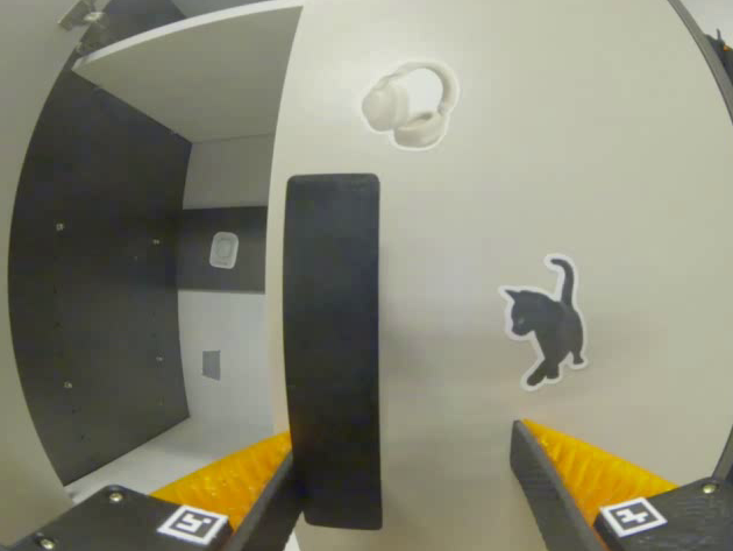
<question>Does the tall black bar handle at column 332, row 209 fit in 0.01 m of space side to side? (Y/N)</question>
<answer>N</answer>
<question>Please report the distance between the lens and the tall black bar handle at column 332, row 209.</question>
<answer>108 mm</answer>
